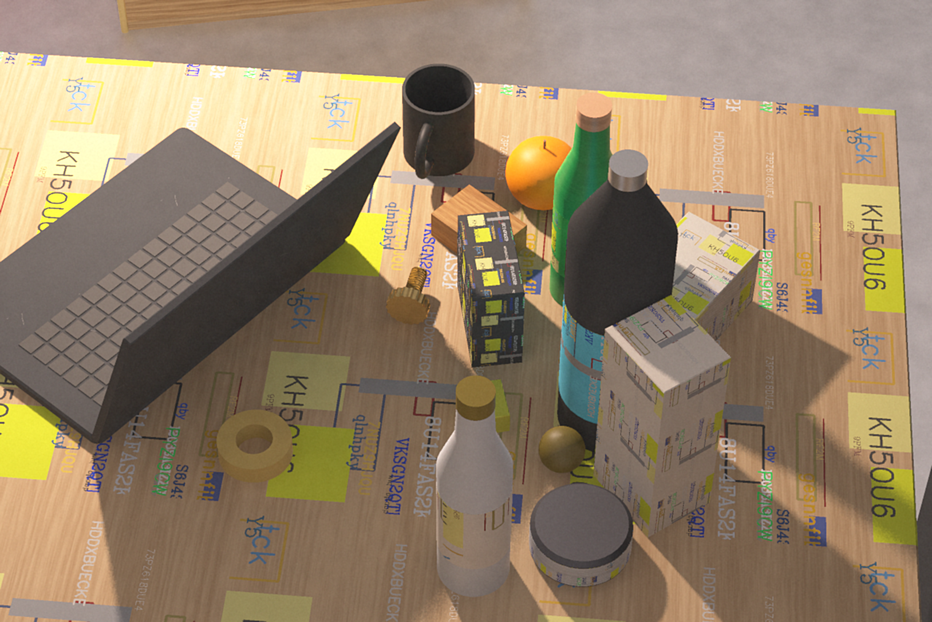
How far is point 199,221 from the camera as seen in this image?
211.5 cm

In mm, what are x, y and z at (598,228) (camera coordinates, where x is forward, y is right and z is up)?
(1776, 103, 64)

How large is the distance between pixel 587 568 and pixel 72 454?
17.99 inches

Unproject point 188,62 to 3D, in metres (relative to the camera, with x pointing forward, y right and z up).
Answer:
(3.614, -0.439, 0.394)

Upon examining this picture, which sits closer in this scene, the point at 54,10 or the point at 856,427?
the point at 856,427

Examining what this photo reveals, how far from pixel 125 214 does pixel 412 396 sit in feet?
1.112

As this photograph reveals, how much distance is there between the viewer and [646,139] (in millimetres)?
2205

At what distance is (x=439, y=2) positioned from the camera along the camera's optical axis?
146.04 inches

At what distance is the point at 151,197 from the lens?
2135mm

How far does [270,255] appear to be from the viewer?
6.310ft

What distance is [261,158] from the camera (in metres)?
2.186

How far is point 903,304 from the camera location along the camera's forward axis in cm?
207.0

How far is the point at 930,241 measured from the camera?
3.372m

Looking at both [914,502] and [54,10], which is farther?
[54,10]

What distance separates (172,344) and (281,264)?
0.462 ft

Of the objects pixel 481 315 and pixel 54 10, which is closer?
pixel 481 315

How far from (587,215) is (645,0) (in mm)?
1987

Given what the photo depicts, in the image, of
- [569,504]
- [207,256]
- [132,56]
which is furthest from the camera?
[132,56]

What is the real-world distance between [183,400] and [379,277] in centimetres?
22.1

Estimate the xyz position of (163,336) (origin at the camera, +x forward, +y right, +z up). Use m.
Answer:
(1.845, -0.245, -0.020)

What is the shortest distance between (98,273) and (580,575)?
541mm

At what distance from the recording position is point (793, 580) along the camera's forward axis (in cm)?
187.4

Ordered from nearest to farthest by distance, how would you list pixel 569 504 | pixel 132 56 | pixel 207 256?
pixel 569 504
pixel 207 256
pixel 132 56
